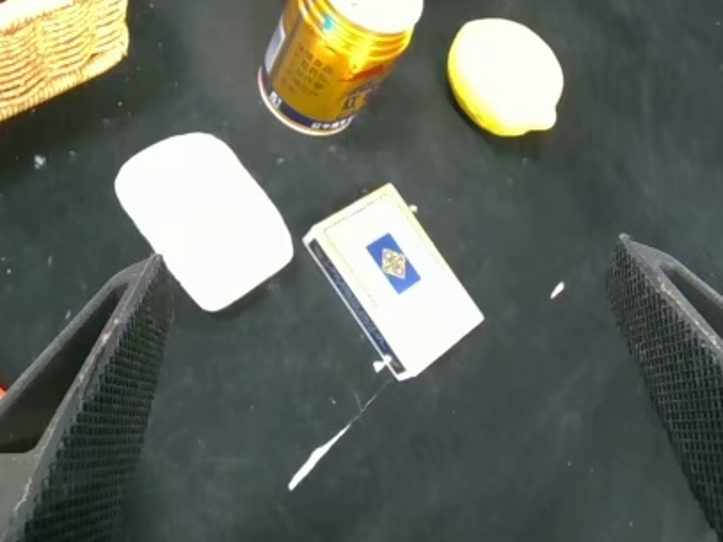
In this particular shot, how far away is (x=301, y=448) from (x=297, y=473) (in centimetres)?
1.2

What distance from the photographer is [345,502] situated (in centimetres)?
27.6

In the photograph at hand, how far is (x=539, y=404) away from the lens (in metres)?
0.349

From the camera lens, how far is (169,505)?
9.54 inches

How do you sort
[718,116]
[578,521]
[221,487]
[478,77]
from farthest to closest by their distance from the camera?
[718,116], [478,77], [578,521], [221,487]

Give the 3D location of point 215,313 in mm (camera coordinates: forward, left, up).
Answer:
(281, 72, -21)

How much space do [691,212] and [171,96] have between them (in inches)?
16.42

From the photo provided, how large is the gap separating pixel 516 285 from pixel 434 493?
144 millimetres

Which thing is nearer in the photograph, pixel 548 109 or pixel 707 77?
pixel 548 109

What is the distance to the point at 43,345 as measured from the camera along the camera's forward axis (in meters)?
0.243

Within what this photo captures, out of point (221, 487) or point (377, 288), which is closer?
point (221, 487)

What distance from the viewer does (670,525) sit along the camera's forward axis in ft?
1.189

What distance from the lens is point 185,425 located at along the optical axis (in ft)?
0.841

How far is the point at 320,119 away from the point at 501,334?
16.9 centimetres

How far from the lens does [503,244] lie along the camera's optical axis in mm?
380

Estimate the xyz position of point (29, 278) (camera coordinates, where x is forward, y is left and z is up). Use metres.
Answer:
(0.250, 0.148, -0.003)

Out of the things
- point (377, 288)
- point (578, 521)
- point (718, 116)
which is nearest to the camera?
point (377, 288)

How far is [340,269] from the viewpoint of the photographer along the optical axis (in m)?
0.301

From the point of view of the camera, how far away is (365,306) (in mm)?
301

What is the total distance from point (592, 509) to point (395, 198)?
0.218 metres

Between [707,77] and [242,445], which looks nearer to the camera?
[242,445]

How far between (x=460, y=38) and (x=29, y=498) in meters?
0.379

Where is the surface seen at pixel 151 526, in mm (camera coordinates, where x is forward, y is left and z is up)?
(236, 89, -108)
